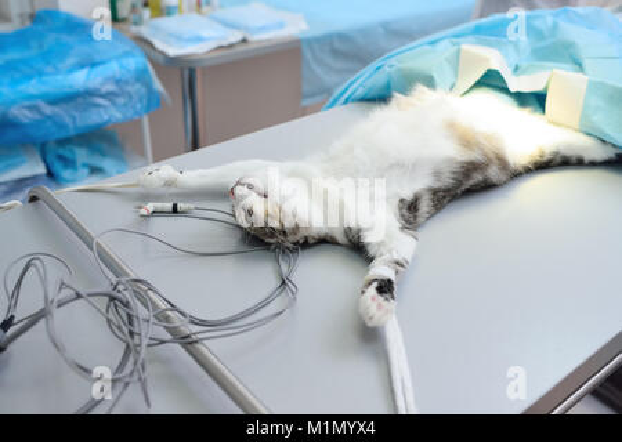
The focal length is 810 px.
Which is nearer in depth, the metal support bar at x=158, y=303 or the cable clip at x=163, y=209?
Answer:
The metal support bar sits closer.
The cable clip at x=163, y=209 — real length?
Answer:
Roughly 2.6 inches.
